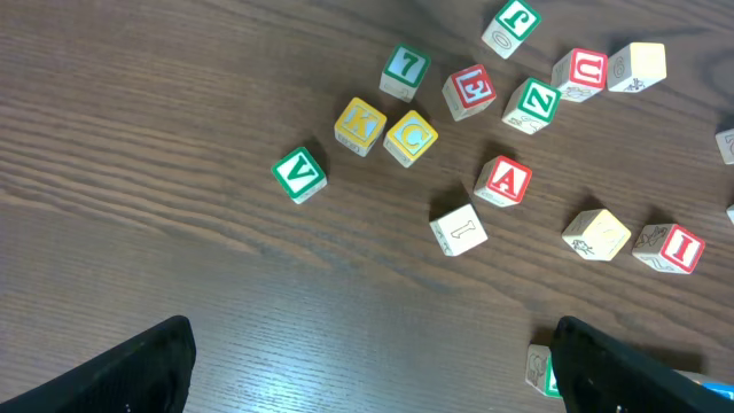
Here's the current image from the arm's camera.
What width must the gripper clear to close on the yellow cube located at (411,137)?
My estimate is 3.6 cm.
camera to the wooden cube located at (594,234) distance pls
Maybe 28.5 cm.
